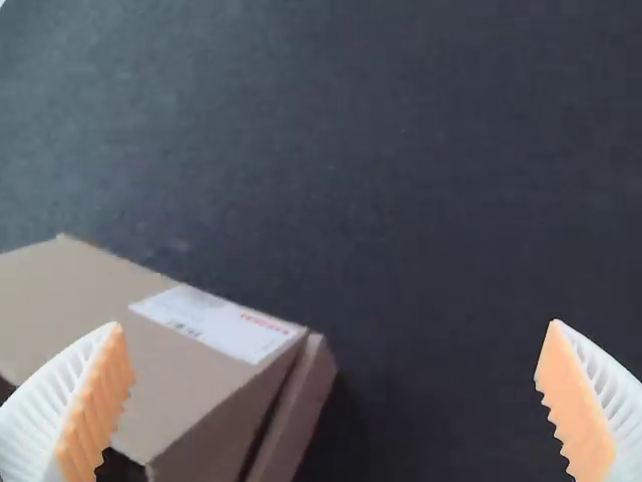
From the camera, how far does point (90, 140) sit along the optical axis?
0.447m

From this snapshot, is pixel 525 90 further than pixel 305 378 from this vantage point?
Yes

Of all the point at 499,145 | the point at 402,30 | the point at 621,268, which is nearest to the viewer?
the point at 621,268

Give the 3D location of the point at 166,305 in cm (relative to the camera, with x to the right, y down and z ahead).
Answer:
(-8.0, 2.6, 26.1)

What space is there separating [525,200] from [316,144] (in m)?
0.159

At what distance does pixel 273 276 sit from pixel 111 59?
304 millimetres

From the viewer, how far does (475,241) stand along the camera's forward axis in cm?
36.0

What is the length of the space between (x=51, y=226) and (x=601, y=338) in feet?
1.421

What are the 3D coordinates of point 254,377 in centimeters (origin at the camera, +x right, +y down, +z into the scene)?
(-2.9, 4.9, 21.4)

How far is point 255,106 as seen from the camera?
0.431m

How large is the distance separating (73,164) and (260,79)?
182 millimetres

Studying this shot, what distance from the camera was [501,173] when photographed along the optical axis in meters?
0.377

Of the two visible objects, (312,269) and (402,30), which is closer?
(312,269)

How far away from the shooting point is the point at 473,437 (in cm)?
30.9

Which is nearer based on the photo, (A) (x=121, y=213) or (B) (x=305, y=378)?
(B) (x=305, y=378)

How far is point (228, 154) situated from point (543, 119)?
0.247 meters

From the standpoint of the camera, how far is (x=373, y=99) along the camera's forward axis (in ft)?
1.368

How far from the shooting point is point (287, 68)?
443mm

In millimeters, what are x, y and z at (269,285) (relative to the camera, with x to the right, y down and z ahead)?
(-39, 22, 367)

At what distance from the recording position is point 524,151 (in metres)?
0.382

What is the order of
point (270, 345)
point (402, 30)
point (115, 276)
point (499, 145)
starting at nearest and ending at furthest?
point (270, 345) → point (115, 276) → point (499, 145) → point (402, 30)

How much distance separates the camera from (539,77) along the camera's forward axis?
1.336 ft

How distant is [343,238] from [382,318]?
0.062 meters
